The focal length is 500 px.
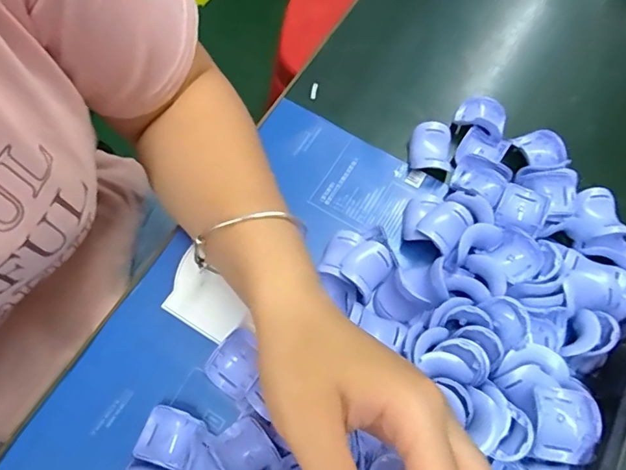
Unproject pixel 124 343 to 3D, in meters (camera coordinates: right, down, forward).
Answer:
(-0.125, 0.072, 0.325)

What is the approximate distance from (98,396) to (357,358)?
0.662ft

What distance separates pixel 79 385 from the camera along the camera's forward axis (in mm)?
319

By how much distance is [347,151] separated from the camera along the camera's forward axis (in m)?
0.383

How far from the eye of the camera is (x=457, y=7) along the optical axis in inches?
17.35

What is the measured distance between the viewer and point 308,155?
1.241 ft

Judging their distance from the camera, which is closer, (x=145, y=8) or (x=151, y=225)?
(x=145, y=8)

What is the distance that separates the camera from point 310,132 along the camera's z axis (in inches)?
15.18

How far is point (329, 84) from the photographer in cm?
40.0

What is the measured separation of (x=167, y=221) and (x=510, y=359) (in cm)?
31.9

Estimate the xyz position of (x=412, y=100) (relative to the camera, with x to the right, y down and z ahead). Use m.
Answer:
(0.079, -0.108, 0.402)

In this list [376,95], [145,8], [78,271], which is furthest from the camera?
[376,95]

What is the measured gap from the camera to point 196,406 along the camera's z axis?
11.91 inches

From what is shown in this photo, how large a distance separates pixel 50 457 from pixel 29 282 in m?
0.121

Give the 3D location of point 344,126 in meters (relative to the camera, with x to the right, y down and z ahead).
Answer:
(0.025, -0.085, 0.392)

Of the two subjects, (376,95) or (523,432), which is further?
(376,95)

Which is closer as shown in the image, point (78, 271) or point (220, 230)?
point (220, 230)

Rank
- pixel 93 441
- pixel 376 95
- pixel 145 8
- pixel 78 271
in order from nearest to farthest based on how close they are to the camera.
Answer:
pixel 145 8 → pixel 93 441 → pixel 78 271 → pixel 376 95

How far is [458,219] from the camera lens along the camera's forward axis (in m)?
0.339

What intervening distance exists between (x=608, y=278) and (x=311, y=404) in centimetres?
23.3

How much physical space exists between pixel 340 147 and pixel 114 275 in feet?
0.692

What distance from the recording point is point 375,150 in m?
0.383
